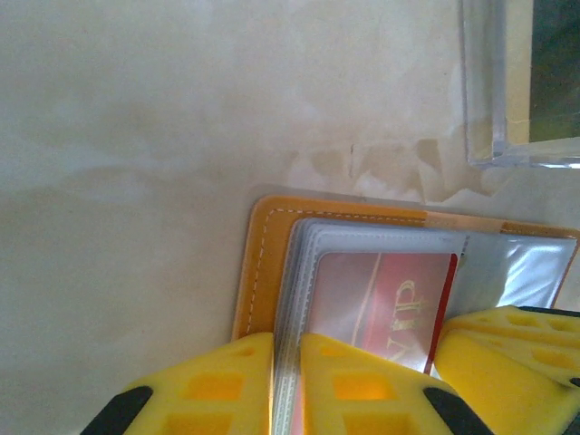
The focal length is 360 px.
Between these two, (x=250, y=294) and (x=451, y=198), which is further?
(x=451, y=198)

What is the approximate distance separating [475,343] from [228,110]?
0.102 meters

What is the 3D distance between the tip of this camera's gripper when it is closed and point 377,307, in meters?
0.031

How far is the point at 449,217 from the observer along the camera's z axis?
12.1 centimetres

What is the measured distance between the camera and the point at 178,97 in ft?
0.234

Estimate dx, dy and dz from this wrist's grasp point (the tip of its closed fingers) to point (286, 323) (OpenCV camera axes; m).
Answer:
(0.000, -0.007, 0.001)

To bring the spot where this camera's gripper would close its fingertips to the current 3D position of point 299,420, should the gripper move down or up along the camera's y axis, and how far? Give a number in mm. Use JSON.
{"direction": "down", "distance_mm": 25}

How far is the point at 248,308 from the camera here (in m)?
0.091

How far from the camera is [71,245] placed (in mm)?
70

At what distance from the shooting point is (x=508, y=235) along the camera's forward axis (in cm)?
13.9

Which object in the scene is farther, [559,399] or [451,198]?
[451,198]

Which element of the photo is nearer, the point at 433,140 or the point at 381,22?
the point at 381,22

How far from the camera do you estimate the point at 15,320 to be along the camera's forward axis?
69 millimetres

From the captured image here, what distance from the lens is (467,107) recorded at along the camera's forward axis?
4.32 inches

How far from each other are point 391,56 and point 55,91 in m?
0.077

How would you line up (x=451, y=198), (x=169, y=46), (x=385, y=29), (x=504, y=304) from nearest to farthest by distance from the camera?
(x=169, y=46), (x=385, y=29), (x=451, y=198), (x=504, y=304)

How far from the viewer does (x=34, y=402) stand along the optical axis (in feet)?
0.248

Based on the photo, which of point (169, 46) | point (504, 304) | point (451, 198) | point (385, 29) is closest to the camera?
point (169, 46)

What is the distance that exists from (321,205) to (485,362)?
0.234 feet

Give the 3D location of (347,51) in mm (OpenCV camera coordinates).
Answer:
(15, -41, 85)

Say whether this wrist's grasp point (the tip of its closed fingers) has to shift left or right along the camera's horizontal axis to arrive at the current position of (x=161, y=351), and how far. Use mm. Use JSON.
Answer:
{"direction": "left", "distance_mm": 30}

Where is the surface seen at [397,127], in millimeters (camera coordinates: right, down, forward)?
(32, -26, 100)

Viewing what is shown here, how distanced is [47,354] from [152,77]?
6.1cm

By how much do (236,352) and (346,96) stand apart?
0.066 m

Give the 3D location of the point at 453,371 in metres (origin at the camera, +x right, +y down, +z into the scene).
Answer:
(0.055, 0.049, 0.115)

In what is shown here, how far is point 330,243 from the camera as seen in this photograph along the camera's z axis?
0.093 m

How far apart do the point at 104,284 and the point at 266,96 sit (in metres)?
0.054
